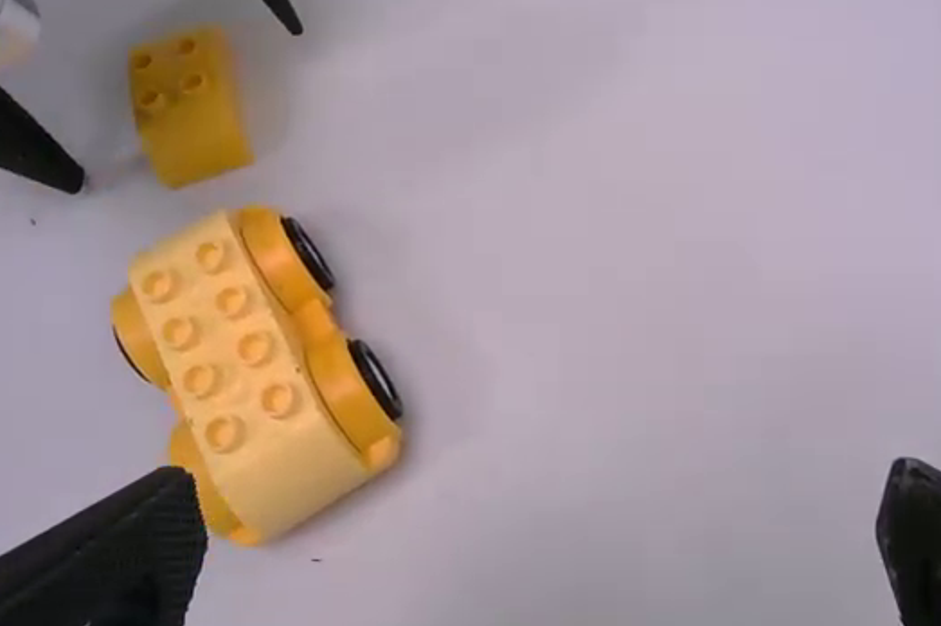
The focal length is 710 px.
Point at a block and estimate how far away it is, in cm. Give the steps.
Pixel: (184, 101)
Edges: (172, 39), (202, 178)
Span in pixels = sqrt((202 - 172)**2 + (178 - 39)**2) = 142 px
Physical span ~ 5.1 cm
Distance from the camera = focal length * physical span / span in pixels = 710 * 5.1 / 142 = 25.5 cm
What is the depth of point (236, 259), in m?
0.198
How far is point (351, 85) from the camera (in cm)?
26.7
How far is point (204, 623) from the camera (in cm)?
19.9
